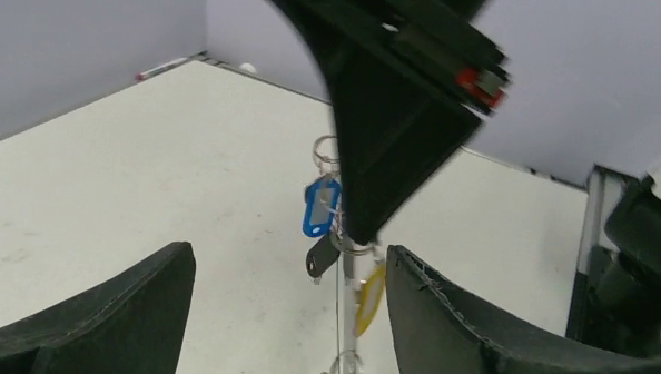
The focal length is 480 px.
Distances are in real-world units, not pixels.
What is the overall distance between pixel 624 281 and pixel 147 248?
0.465 m

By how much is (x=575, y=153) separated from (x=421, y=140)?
2.065ft

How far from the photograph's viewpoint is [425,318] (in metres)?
0.100

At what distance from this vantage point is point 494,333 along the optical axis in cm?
8.1

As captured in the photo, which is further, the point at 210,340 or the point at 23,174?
the point at 23,174

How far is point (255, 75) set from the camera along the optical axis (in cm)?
92.5

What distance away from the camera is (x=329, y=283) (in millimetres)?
481

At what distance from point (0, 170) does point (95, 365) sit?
1.970 feet

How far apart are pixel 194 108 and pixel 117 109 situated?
11.4cm

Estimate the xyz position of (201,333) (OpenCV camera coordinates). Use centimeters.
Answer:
(-11.3, 12.8, 41.3)

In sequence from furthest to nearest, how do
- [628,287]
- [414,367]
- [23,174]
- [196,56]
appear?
[196,56]
[23,174]
[628,287]
[414,367]

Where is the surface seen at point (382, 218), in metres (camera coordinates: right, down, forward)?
(0.023, 0.014, 0.219)

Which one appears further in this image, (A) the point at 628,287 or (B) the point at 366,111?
(A) the point at 628,287

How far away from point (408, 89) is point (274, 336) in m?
0.296

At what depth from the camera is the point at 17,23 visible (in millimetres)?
615

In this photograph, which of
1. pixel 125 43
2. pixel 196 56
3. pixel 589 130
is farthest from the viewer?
pixel 196 56

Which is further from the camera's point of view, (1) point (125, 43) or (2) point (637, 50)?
(1) point (125, 43)

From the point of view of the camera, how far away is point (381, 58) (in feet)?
0.623

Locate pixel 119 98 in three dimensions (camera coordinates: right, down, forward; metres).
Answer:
(-0.332, -0.139, 0.741)

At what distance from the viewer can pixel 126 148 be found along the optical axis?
2.074 ft

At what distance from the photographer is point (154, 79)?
811 millimetres

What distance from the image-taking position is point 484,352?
0.070 m

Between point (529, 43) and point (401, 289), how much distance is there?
26.35 inches
